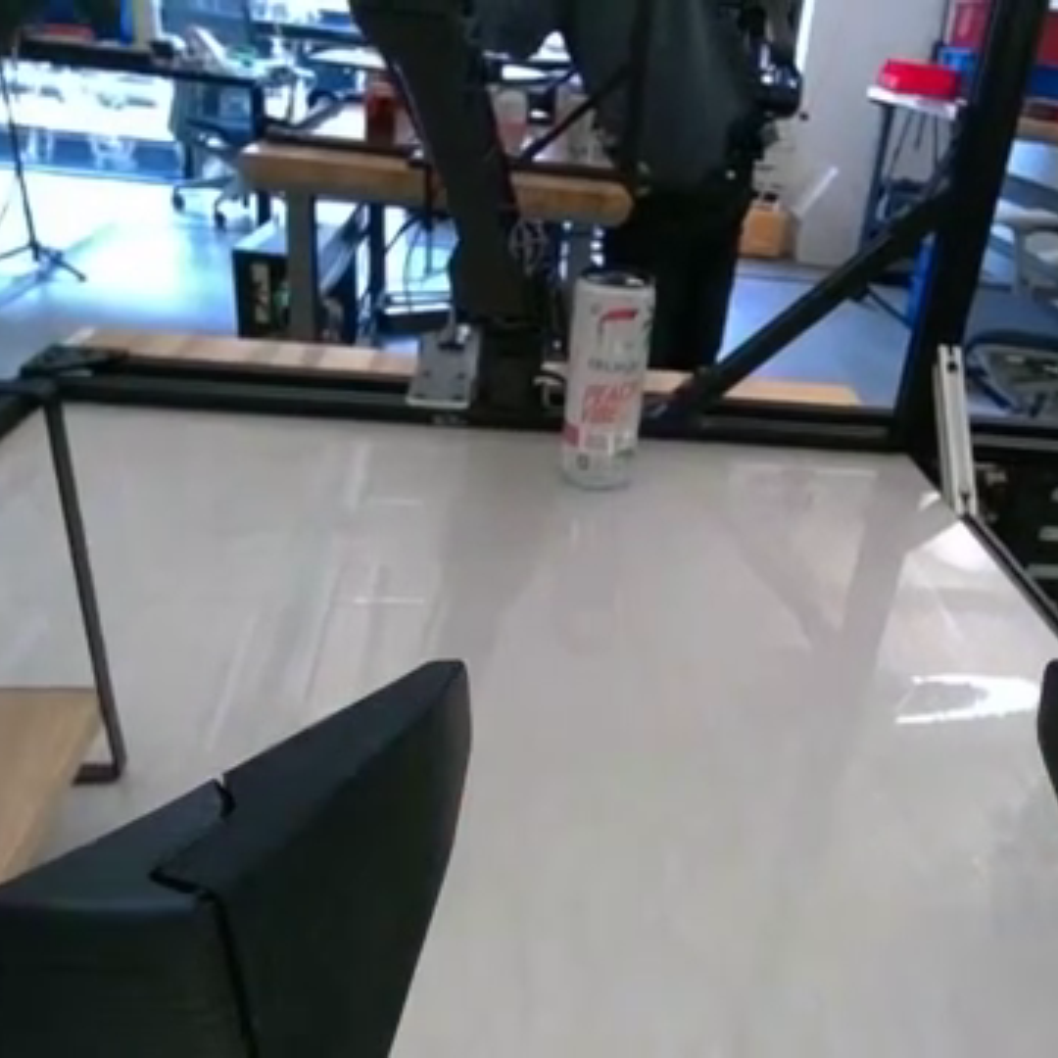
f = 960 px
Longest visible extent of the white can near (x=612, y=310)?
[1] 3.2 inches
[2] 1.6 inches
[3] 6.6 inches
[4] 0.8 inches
3
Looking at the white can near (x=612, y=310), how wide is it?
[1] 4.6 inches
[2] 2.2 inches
2
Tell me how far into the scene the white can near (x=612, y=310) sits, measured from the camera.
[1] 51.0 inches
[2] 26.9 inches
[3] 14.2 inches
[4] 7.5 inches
2
